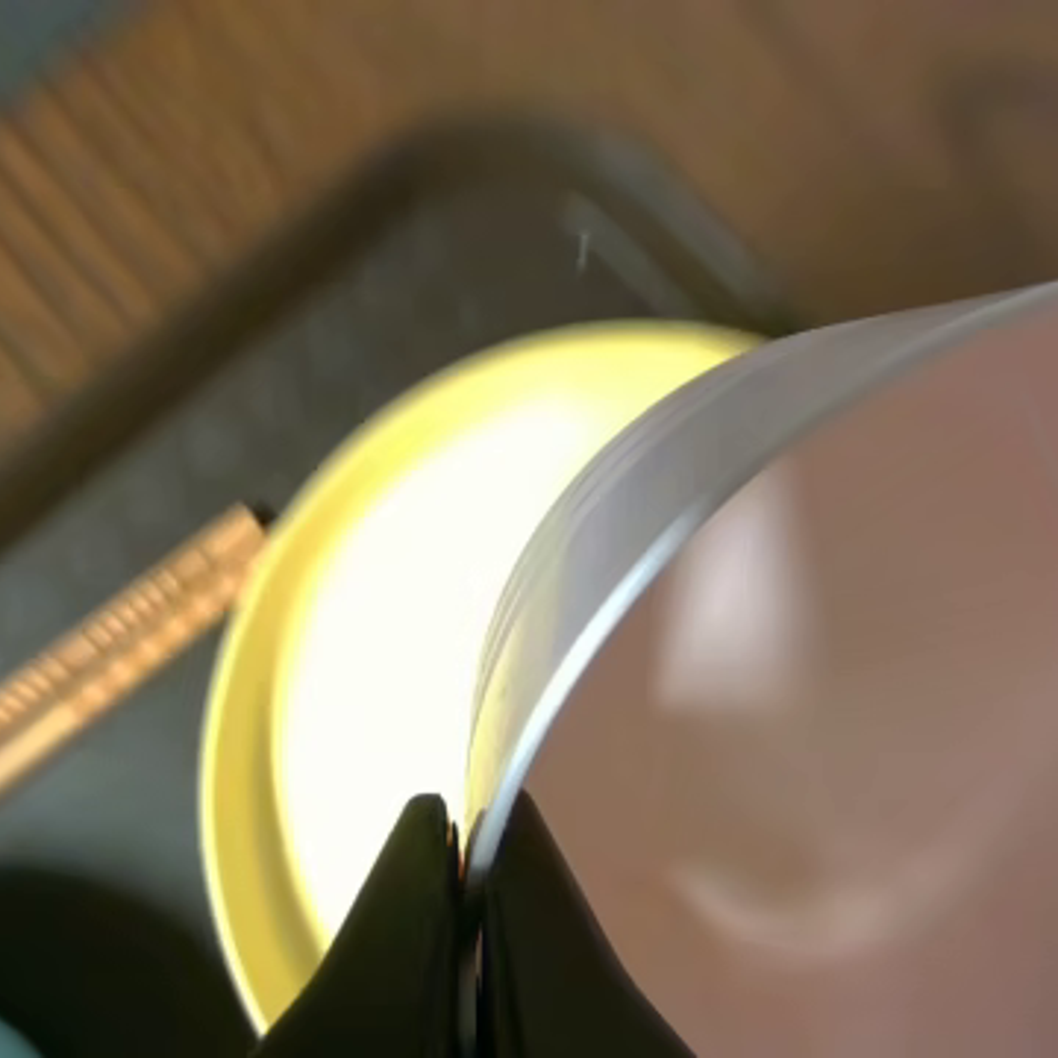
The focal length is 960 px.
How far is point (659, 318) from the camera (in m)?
0.233
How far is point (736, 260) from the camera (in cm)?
23.3
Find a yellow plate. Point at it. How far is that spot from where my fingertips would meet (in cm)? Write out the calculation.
Where the fingertips would meet: at (447, 875), depth ≈ 9.5 cm
Yellow plate: at (336, 721), depth ≈ 20.0 cm
Ahead = object depth - fingertip depth = 20.0 - 9.5 = 10.5 cm
Right of the fingertips ≈ -2.3 cm
Down from the fingertips ≈ 0.6 cm
Total distance = √(ahead² + right² + down²) = √(10.5² + (-2.3)² + 0.6²) = 10.8 cm
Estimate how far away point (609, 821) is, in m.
0.129
